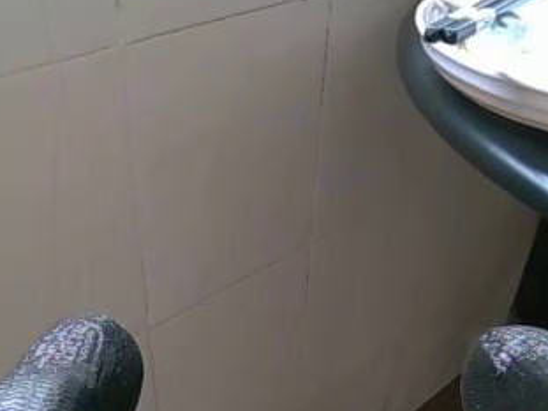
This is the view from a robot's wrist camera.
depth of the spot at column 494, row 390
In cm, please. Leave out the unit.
9.3
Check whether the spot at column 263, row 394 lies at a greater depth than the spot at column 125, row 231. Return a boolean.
True
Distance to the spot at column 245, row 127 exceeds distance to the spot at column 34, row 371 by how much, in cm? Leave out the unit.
45.0
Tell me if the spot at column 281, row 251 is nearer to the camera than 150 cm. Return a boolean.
True
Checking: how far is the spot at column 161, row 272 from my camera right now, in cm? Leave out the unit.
53.1
